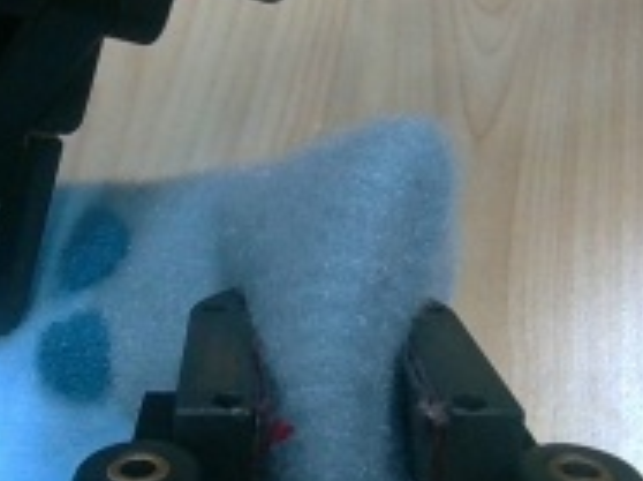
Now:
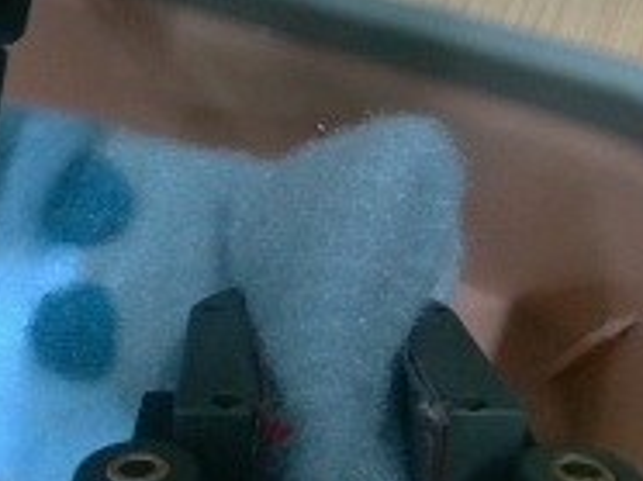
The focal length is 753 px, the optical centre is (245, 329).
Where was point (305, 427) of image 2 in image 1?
moved
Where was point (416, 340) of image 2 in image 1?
on the gripper
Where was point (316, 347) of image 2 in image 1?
moved
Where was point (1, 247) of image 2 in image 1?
moved
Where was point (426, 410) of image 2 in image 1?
on the gripper
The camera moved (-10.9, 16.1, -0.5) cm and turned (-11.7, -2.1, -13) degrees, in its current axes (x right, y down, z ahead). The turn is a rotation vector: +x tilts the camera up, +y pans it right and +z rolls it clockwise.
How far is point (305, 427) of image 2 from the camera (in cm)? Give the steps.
Same point in image 1: it moved, so can't triangulate
Estimated depth ~ 8.0 cm
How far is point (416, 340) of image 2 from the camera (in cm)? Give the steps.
Same point in image 1: it moves with the camera, so can't triangulate
Estimated depth ~ 8.6 cm
